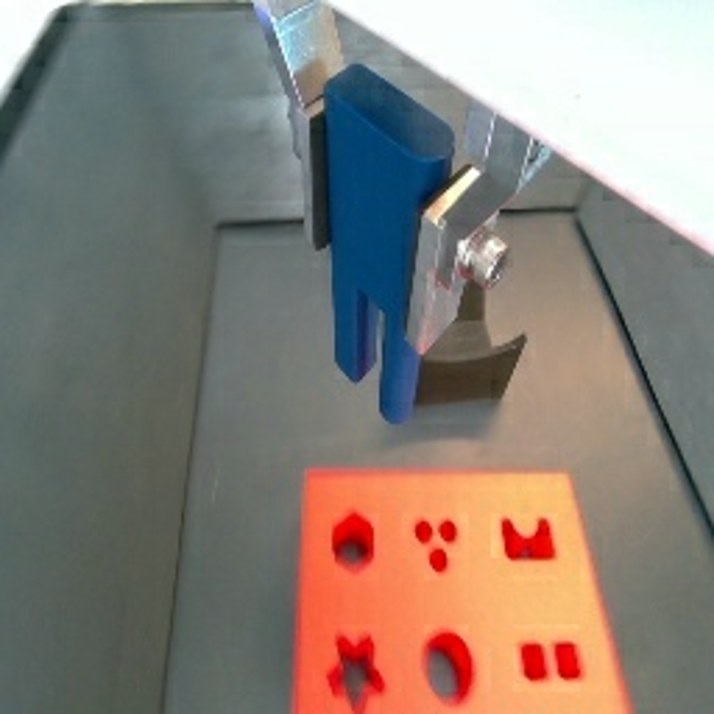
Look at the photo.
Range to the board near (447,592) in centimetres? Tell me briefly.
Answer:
Estimated at 33.1 centimeters.
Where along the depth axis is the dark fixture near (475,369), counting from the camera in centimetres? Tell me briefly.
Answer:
43.5 centimeters or so.
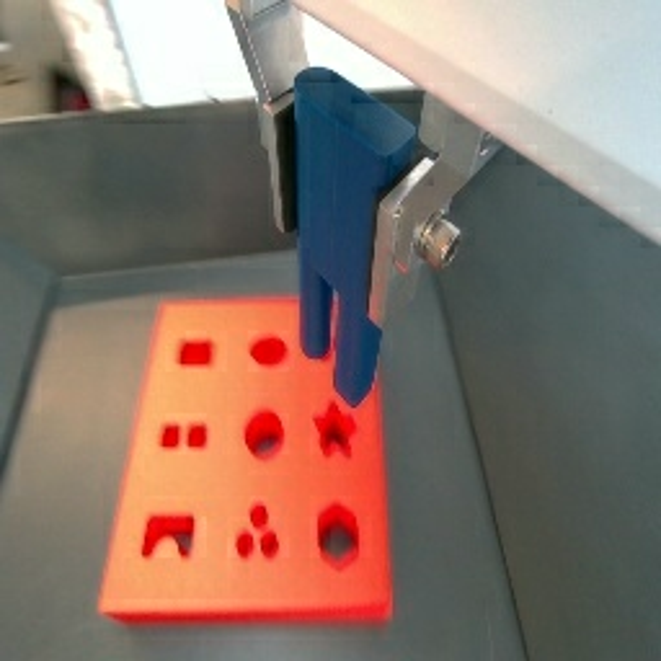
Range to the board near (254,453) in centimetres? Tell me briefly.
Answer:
Estimated at 39.6 centimeters.
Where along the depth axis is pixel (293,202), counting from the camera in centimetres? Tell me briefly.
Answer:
14.5 centimeters or so.
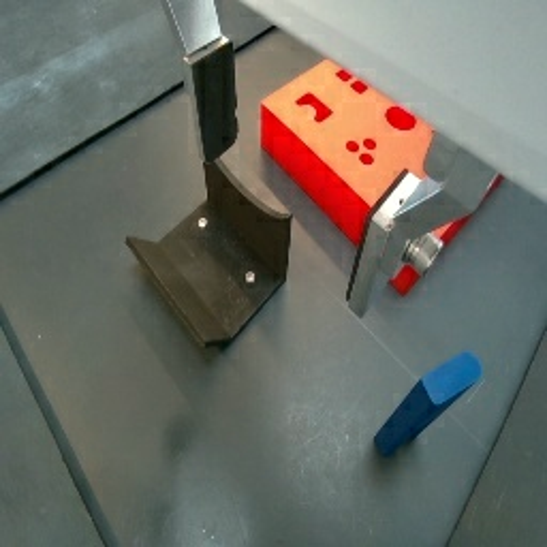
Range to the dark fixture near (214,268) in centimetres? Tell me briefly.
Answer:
Estimated at 34.5 centimeters.
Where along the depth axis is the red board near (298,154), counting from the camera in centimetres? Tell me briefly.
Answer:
38.5 centimeters or so.
